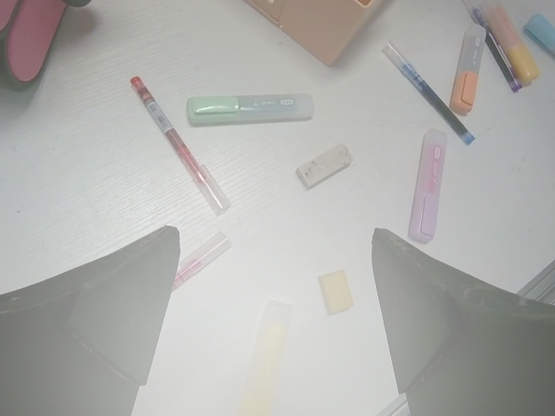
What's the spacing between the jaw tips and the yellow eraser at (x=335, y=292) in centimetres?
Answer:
Measured from the fingertips, the yellow eraser at (x=335, y=292) is 18.6 cm away.
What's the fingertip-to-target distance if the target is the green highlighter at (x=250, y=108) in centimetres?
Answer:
Right now, the green highlighter at (x=250, y=108) is 21.2 cm from the gripper tips.
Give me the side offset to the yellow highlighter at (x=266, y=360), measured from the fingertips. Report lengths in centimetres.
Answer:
Taken left-right from the claw, the yellow highlighter at (x=266, y=360) is located 1.1 cm left.
